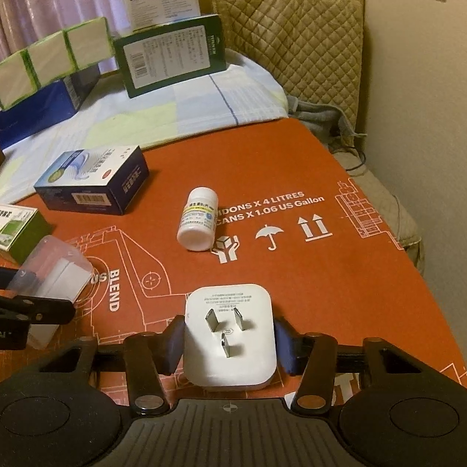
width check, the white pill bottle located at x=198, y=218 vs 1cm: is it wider yep
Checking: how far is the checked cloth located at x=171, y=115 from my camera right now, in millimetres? 365mm
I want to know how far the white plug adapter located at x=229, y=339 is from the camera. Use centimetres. 12.9cm
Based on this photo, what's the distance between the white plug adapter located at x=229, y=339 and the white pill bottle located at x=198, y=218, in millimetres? 101mm
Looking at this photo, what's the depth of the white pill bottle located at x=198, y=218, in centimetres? 20.1cm
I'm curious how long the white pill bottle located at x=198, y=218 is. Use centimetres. 5.4cm
